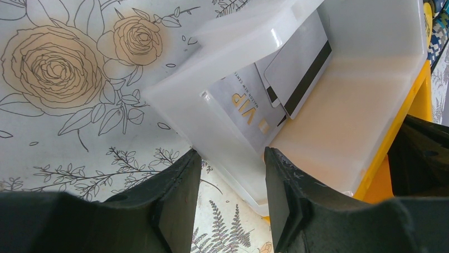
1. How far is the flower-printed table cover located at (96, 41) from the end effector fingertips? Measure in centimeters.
roughly 9.6 centimeters
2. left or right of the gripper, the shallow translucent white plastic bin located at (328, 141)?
It's right for the shallow translucent white plastic bin located at (328, 141).
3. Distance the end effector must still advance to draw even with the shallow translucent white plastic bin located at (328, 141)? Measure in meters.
Close to 0.024 meters.
